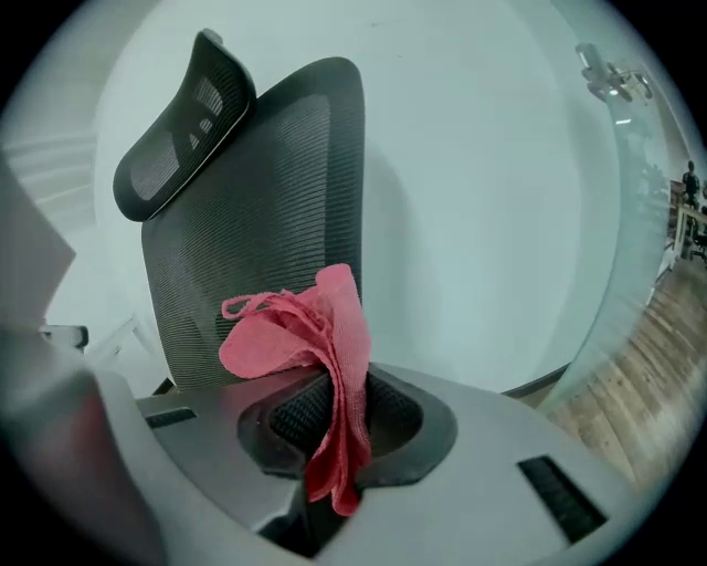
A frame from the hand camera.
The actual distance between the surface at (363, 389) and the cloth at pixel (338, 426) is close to 0.031 m.
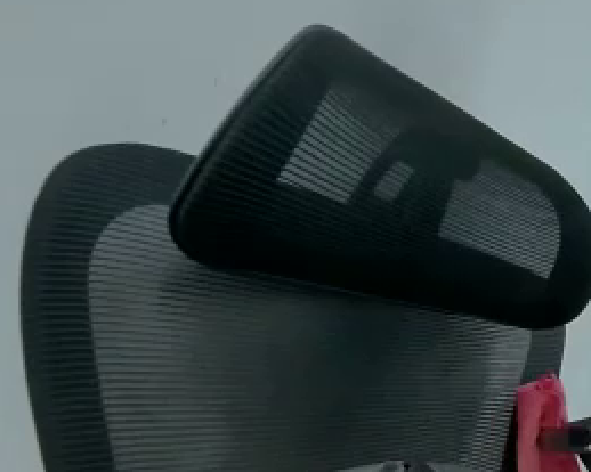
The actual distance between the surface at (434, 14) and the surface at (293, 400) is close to 0.462 m.
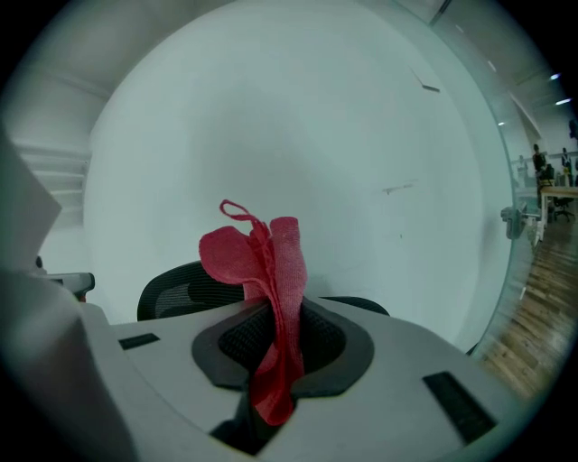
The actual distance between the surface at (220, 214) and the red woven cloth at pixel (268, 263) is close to 0.230 m.
